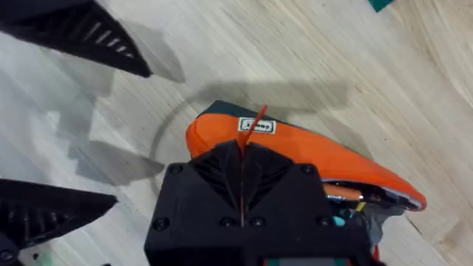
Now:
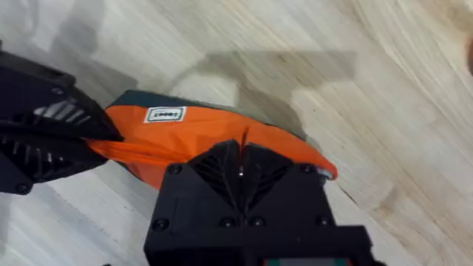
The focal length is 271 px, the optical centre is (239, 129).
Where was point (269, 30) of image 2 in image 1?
[348, 63]
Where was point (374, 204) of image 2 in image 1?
[439, 236]
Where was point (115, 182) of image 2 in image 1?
hidden
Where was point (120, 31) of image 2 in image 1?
[212, 54]
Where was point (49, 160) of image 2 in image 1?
hidden
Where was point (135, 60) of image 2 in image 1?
[222, 82]
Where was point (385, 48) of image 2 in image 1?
[455, 86]
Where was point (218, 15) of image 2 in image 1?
[302, 46]
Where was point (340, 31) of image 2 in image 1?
[414, 68]
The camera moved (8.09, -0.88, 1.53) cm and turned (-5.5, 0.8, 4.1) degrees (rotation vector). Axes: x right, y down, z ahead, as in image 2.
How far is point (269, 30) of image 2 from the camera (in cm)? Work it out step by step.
Same point in image 1: (348, 63)
Lens distortion: small
Corrected for the turn = (348, 63) rotated by (5.5, -0.8, -4.1) degrees = (341, 27)
Disparity in x = 341 - 269 = 72 px
Pixels from centre = 341 - 239 = 102 px
Depth = (focal length × move right - pixels from centre × move ahead) / disparity = (271 × 8.09 - 102 × 1.53) / 72 = (2192.39 - 156.06) / 72 = 2036.33 / 72 = 28.3 cm
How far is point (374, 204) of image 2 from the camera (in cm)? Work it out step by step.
Same point in image 1: (439, 236)
Lens distortion: small
Corrected for the turn = (439, 236) rotated by (5.5, -0.8, -4.1) degrees = (433, 192)
Disparity in x = 433 - 374 = 59 px
Pixels from centre = 433 - 239 = 194 px
Depth = (focal length × move right - pixels from centre × move ahead) / disparity = (271 × 8.09 - 194 × 1.53) / 59 = (2192.39 - 296.82) / 59 = 1895.57 / 59 = 32.1 cm
